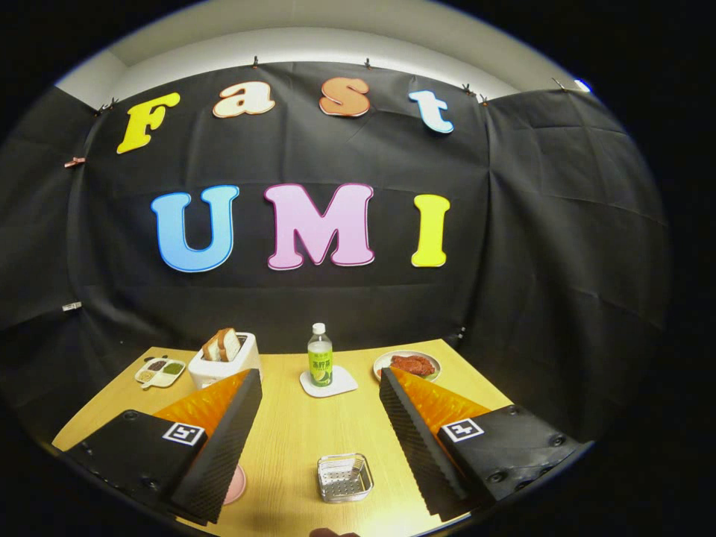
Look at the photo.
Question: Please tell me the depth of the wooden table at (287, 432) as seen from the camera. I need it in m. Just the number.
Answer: 0.386

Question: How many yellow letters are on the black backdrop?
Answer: There are two yellow letters on the backdrop.

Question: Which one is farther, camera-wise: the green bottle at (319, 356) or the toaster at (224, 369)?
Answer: green bottle

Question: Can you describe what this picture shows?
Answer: A two-jawed gripper reaches over a wooden table holding a toaster with bread, a drink bottle, a plate of food and a wire basket, in front of a black backdrop with colorful letters.

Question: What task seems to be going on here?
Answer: Handling food items on a table

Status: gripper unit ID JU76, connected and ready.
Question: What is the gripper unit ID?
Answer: JU76

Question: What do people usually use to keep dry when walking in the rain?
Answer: An umbrella or a raincoat

